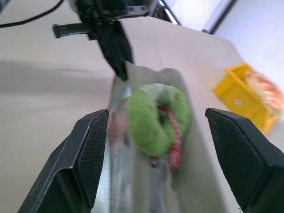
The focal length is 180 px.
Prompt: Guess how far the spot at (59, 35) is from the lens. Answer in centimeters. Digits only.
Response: 19.1

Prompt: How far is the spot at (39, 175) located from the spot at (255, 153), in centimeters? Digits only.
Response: 7.5

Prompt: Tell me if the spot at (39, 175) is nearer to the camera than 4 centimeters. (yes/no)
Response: No

